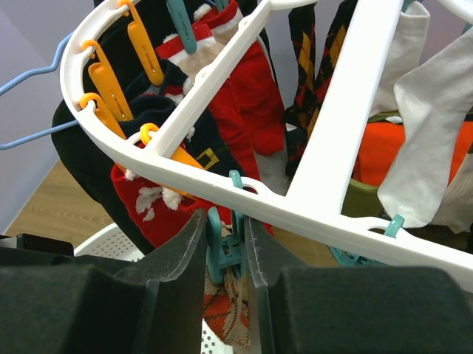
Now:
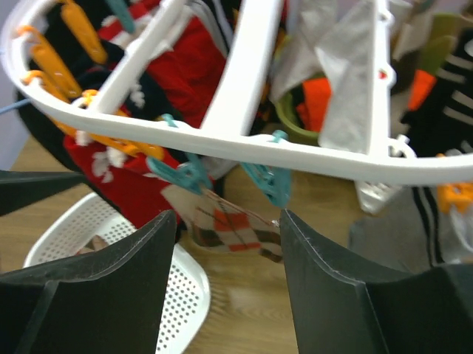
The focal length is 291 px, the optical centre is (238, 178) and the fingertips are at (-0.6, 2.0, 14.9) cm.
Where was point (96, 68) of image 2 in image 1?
[152, 93]
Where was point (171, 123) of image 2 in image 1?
[238, 180]
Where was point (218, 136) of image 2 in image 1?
[310, 215]
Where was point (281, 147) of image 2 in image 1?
[402, 245]
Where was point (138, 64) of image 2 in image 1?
[204, 101]
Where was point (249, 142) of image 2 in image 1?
[355, 231]
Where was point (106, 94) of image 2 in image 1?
[167, 132]
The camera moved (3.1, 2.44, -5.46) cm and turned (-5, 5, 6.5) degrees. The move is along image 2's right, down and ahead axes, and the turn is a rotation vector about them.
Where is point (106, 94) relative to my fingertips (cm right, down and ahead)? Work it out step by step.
In image 1: (167, 132)
Lens distortion: too large to triangulate
Estimated depth ≈ 17.7 cm
Right of the camera = (x − centre x) × depth / focal length = (106 − 238) × 17.7 / 291 = -8.0 cm
Down from the camera = (y − centre y) × depth / focal length = (94 − 178) × 17.7 / 291 = -5.1 cm
Offset = (right, down, depth) − fingertips = (-8.0, -5.1, 17.7) − (-0.6, 2.0, 14.9) = (-7.4, -7.1, 2.8) cm
Between the fingers? no
